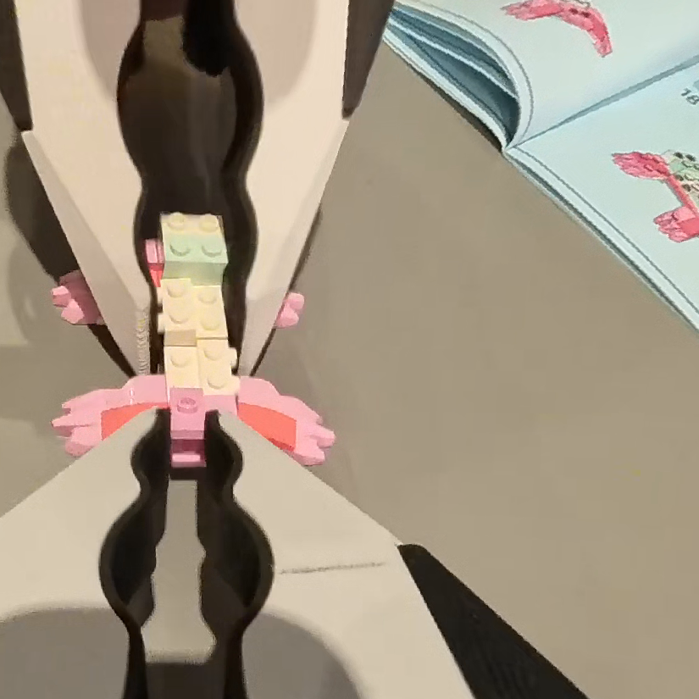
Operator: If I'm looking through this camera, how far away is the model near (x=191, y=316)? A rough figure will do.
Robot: Roughly 7 inches.
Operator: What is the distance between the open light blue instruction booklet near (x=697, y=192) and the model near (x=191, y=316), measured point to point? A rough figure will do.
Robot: About 8 inches, straight-line.
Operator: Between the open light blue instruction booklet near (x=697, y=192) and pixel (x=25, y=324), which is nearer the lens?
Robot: Pixel (x=25, y=324), it seems.
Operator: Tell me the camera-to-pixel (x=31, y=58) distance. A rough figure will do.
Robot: 5 inches from the camera.
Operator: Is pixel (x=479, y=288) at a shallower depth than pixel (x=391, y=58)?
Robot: yes
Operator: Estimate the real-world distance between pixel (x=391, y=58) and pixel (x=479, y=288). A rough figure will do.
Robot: Best guess: 4 inches.
